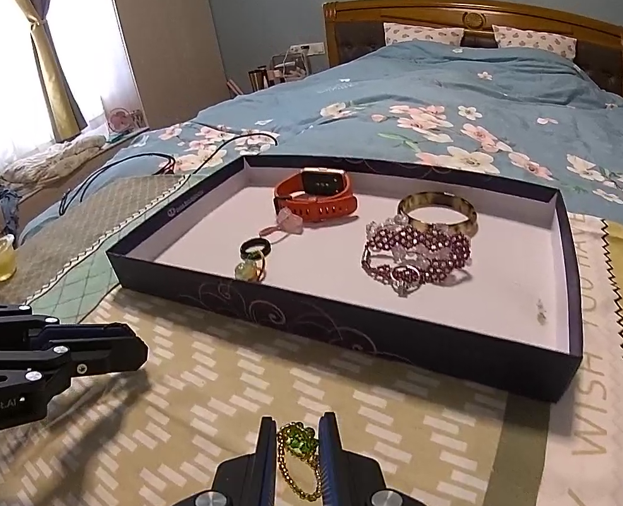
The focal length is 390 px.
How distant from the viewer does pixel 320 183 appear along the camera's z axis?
337 millimetres

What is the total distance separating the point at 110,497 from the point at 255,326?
4.79 inches

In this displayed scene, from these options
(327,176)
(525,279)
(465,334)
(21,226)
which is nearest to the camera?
(465,334)

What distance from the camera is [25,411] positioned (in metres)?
0.110

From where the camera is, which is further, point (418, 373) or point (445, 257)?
point (445, 257)

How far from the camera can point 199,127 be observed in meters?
1.118

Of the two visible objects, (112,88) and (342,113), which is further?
(112,88)

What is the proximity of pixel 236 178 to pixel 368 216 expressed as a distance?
148 millimetres

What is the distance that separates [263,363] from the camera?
190 millimetres

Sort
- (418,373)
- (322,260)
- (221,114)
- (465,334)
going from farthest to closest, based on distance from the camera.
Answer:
(221,114) > (322,260) > (418,373) > (465,334)

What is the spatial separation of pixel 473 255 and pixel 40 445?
0.292 meters

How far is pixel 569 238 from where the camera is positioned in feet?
0.682

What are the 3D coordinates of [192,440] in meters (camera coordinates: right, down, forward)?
(-0.054, 0.083, 0.154)

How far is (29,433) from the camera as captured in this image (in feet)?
0.528

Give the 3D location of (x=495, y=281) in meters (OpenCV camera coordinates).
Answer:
(0.114, 0.013, 0.223)

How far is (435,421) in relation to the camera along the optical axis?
0.150 metres

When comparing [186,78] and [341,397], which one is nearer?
[341,397]

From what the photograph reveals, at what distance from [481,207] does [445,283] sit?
0.348ft

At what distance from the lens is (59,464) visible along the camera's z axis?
144 millimetres

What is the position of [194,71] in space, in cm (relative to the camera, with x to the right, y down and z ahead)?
(-81.7, -137.2, 254.7)

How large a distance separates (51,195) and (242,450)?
86.69 inches

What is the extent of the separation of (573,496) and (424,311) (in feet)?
0.415

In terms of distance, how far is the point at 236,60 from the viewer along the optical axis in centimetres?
269.9
